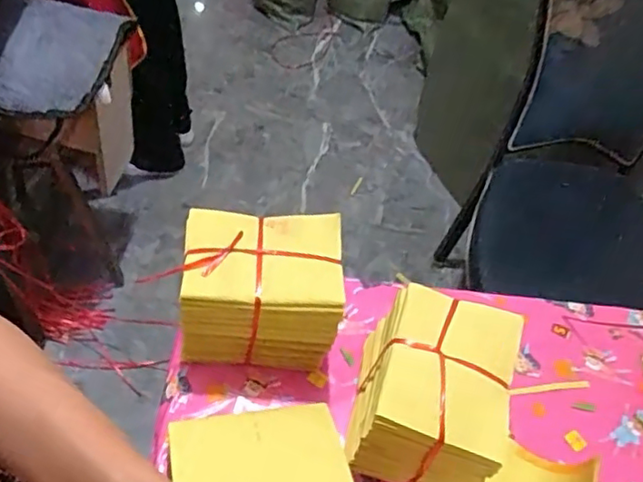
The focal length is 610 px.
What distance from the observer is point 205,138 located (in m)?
1.993

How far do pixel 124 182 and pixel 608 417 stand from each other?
4.539 feet

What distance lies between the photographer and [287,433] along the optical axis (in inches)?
22.72

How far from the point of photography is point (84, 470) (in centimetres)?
27.5

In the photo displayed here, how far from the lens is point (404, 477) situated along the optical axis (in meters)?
0.607

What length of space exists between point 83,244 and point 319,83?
3.430 ft

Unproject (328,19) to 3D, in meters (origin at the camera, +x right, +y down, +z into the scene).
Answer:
(0.015, -0.855, 2.463)

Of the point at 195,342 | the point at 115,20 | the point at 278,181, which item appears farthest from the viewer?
the point at 278,181

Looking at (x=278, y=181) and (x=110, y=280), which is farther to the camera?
(x=278, y=181)

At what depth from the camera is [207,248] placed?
62.2 cm

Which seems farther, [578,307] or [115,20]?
[115,20]

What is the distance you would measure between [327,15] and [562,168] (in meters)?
1.348

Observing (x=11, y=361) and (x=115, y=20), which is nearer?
(x=11, y=361)

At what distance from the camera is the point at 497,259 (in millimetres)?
1685

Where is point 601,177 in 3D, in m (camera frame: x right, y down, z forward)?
(0.608, -0.134, 1.426)

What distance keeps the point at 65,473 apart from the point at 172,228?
149.8 centimetres

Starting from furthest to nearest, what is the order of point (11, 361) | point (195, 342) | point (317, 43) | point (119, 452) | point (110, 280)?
1. point (317, 43)
2. point (110, 280)
3. point (195, 342)
4. point (11, 361)
5. point (119, 452)

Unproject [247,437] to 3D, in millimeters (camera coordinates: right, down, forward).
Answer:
(-72, 191, 572)

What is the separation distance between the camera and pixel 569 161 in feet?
4.715

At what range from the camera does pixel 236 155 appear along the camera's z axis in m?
1.947

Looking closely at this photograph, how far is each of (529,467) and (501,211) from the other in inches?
40.20

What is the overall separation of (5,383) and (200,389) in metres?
0.372

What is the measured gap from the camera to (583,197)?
4.866 ft
